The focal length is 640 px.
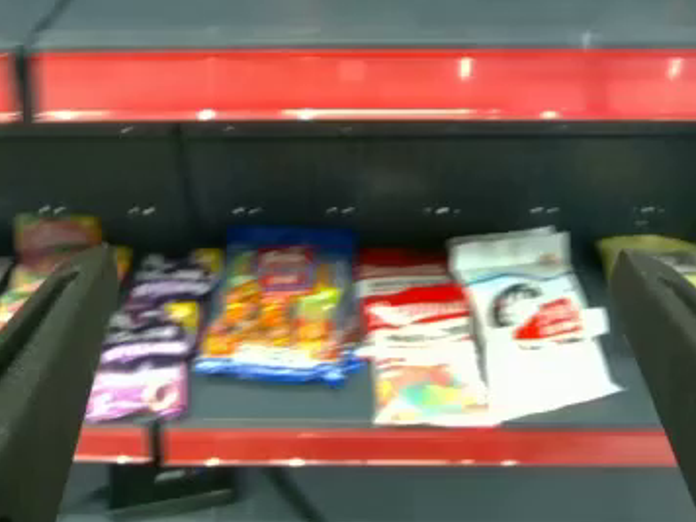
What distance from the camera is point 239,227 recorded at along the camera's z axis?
827 millimetres

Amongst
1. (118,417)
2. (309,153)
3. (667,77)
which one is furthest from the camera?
(309,153)

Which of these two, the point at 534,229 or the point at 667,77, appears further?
the point at 534,229

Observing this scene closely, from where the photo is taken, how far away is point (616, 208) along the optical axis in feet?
2.738

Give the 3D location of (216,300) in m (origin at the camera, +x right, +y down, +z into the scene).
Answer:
(-0.156, 0.048, 0.748)

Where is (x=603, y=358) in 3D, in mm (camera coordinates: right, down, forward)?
(276, 108, 702)

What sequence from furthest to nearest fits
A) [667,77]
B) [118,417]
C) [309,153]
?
[309,153] > [118,417] > [667,77]

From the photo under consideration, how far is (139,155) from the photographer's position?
779 millimetres

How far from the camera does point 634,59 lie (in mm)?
383

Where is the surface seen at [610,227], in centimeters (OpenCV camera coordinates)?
(34.3, -4.1, 85.6)

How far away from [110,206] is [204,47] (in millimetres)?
504

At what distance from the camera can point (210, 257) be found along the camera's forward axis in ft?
2.651

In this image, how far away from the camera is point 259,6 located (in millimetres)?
421

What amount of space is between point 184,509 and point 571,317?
0.648 meters

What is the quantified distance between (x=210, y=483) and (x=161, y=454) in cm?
34.5

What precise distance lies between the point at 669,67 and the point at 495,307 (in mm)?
376

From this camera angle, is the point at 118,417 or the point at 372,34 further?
the point at 118,417

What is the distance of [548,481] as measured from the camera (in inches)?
40.53

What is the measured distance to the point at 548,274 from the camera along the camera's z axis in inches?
29.87

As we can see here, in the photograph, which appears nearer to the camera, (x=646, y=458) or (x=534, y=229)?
(x=646, y=458)

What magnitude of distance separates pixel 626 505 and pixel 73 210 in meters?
0.937

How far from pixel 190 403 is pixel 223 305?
0.397 ft

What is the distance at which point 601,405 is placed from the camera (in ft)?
2.239
